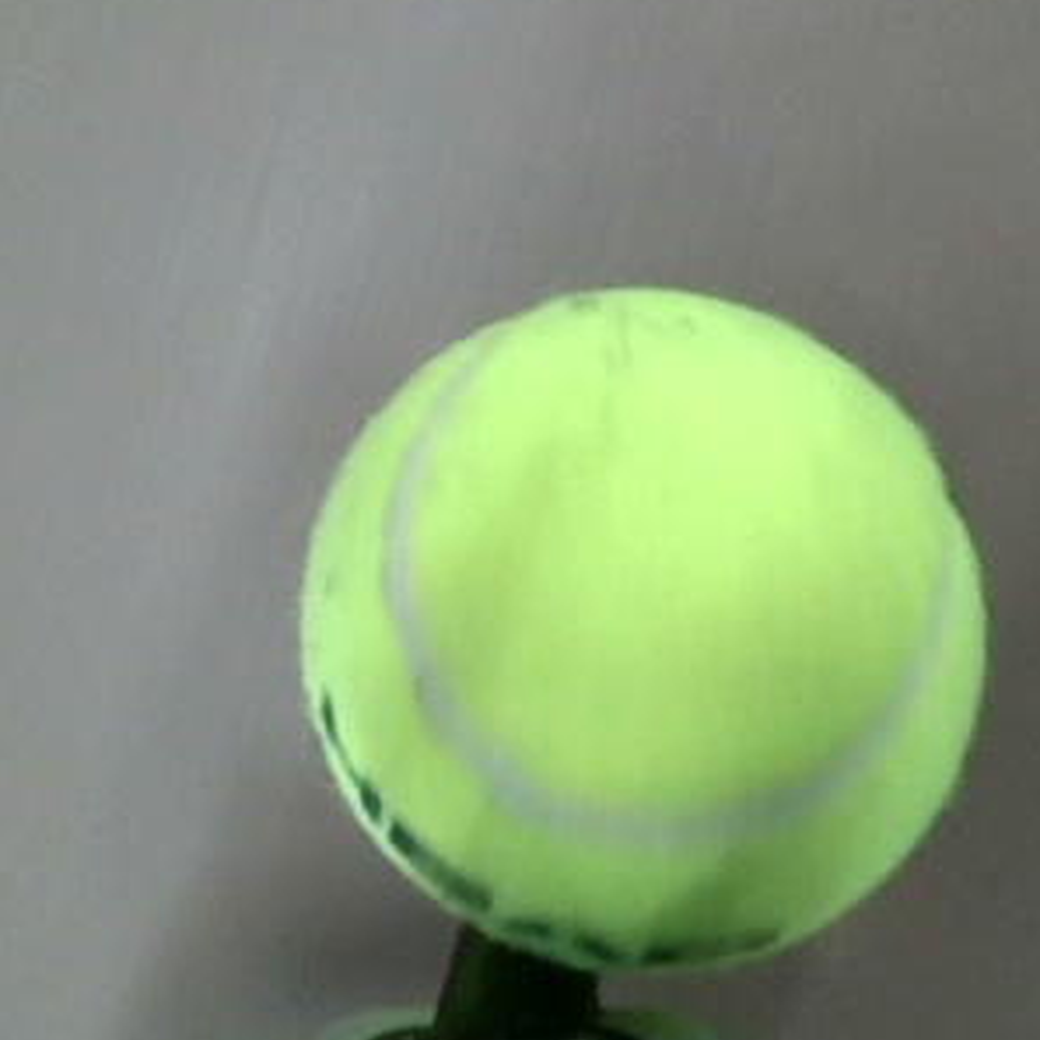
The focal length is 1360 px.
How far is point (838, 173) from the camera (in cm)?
15.6
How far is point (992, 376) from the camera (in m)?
0.157
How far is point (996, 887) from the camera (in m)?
0.159
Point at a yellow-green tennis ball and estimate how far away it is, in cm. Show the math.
Position in the image: (649, 618)
Opposite edges: (302, 630), (982, 630)
Size in the image = 982 - 302 = 680 px
Physical size ≈ 6.5 cm
Distance = focal length × physical size / size in the image = 1360 × 6.5 / 680 = 13.0 cm
